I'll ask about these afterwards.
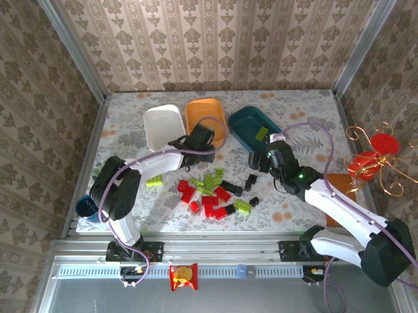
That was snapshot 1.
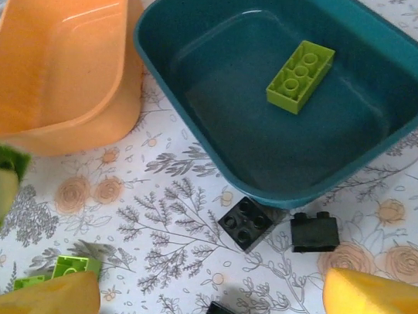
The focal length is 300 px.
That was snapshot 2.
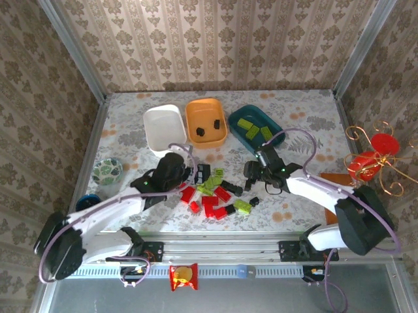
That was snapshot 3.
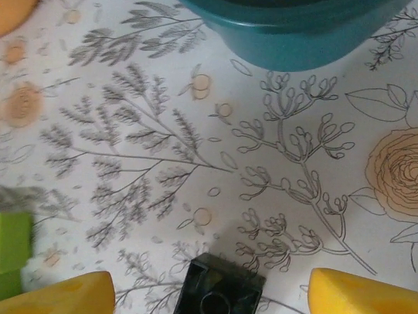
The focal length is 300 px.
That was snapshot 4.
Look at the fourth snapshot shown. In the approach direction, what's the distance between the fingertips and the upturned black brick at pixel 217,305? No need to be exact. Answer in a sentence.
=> The forward offset of the upturned black brick at pixel 217,305 from the gripper's fingertips along the approach axis is 2 centimetres.
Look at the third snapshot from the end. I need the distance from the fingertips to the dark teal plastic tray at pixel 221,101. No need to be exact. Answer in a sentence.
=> Distance from the claw tips to the dark teal plastic tray at pixel 221,101 is estimated at 24 centimetres.
